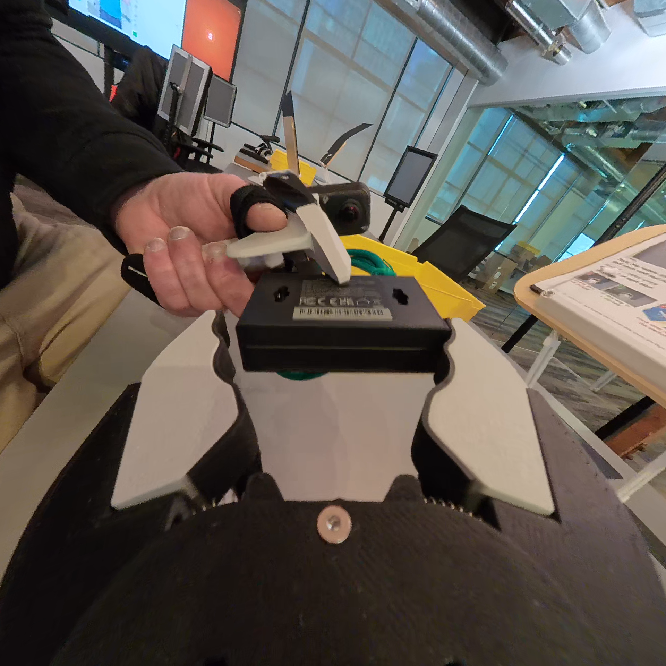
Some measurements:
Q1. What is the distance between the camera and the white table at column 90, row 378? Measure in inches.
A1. Somewhere near 8.2 in.

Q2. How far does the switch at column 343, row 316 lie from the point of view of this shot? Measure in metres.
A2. Depth: 0.116 m.

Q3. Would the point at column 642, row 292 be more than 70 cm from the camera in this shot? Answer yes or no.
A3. no

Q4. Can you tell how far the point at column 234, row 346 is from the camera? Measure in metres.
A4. I'd say 0.302 m.

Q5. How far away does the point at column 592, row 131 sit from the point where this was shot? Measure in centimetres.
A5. The camera is 394.4 cm from the point at column 592, row 131.

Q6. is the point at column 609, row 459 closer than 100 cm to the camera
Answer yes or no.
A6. yes

